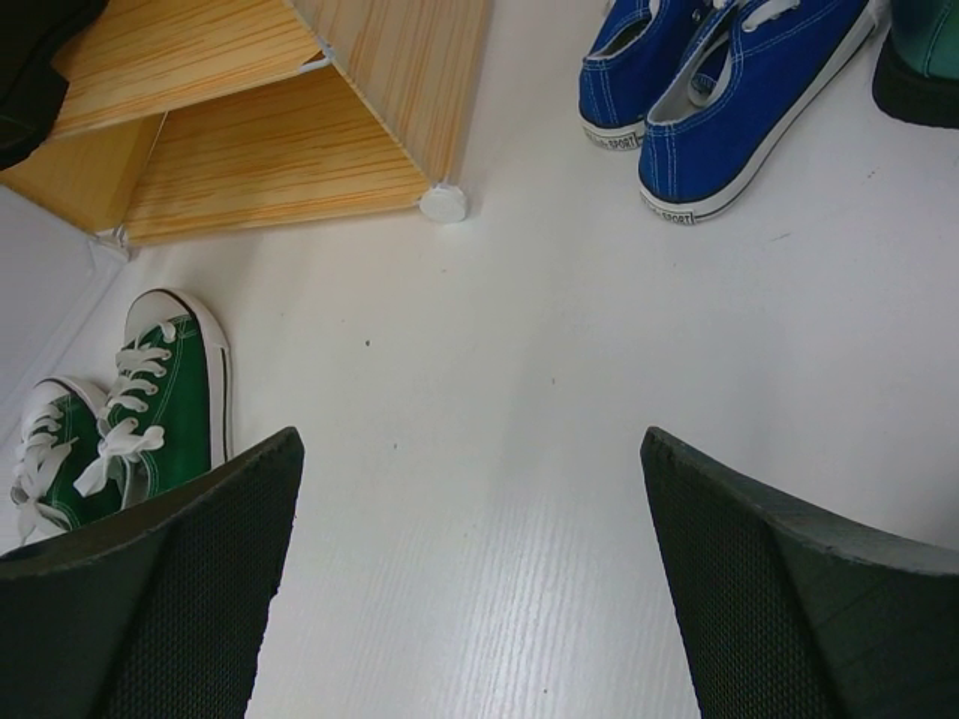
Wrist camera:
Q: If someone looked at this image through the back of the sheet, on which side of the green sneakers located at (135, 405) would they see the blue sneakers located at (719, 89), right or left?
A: left
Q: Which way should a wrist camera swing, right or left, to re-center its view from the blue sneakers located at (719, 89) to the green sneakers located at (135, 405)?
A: left
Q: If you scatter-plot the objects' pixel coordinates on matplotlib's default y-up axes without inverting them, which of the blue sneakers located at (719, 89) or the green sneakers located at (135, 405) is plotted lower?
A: the blue sneakers
